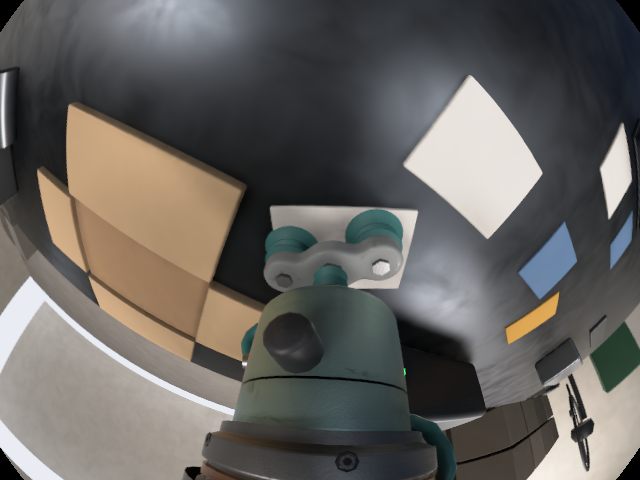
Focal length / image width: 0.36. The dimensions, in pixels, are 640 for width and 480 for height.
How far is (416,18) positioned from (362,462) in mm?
144

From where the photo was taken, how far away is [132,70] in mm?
73

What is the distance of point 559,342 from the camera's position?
23.7cm

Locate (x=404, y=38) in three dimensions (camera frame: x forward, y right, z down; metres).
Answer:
(0.068, 0.037, -0.088)

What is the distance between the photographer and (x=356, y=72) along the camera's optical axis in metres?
0.080

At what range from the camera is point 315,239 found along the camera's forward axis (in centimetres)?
12.8

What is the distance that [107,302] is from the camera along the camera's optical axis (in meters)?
0.196

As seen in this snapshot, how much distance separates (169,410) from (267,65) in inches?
280.16

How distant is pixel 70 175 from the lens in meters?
0.099

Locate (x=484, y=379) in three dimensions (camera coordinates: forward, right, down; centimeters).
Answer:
(28.7, 29.9, 25.4)

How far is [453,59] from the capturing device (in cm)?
7.0

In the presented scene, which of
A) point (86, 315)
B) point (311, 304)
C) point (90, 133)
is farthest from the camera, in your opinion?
point (86, 315)

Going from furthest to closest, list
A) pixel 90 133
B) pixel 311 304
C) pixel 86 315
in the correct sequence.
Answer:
1. pixel 86 315
2. pixel 90 133
3. pixel 311 304

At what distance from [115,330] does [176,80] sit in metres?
4.232

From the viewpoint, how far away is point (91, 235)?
141 mm

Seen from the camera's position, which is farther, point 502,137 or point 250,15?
point 502,137

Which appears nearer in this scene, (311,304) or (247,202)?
(311,304)

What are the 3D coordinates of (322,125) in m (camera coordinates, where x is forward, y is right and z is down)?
(0.096, 0.001, -0.052)

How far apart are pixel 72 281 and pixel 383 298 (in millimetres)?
446

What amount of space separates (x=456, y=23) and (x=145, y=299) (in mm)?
318

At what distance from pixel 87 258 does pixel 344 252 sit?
277 mm

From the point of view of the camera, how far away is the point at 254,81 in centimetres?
8.4

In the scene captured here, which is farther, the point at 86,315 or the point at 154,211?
the point at 86,315
